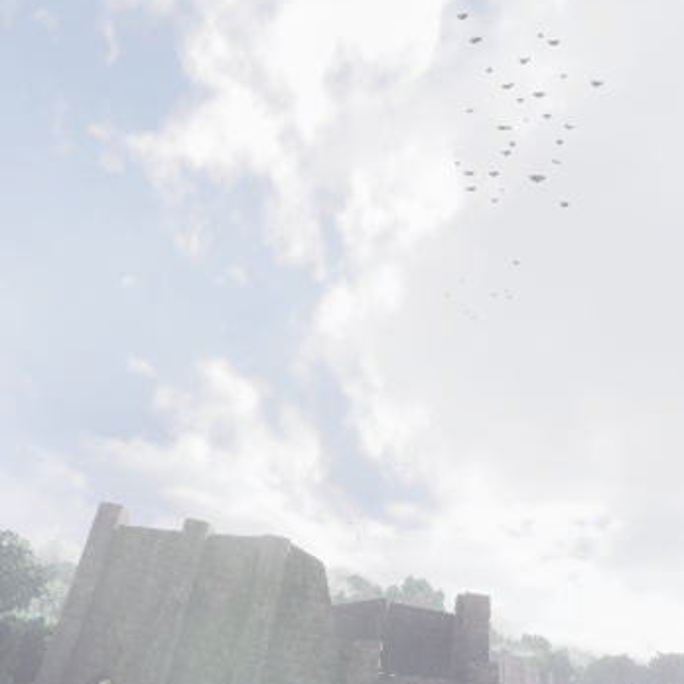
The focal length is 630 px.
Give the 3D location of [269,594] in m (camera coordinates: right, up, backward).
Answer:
(-3.55, -12.38, -28.29)

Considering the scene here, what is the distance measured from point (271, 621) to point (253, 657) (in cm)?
173

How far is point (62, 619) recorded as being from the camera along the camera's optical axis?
92.2ft

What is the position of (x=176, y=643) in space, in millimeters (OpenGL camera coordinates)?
(-7787, -14459, -27165)

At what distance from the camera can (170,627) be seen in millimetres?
27596

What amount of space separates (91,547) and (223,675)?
31.3ft

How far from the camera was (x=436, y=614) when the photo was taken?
119 ft

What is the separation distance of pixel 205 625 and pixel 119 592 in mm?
4901

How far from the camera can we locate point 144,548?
1196 inches

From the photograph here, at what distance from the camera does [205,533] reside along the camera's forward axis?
30.2m

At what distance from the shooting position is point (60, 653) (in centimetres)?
2718

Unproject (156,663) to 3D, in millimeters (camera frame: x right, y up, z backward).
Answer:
(-8609, -15211, -26683)

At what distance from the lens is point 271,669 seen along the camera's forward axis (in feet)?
87.5

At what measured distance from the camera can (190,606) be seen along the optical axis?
2851 cm

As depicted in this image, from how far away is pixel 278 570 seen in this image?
28925mm

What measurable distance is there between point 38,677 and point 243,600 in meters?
10.2
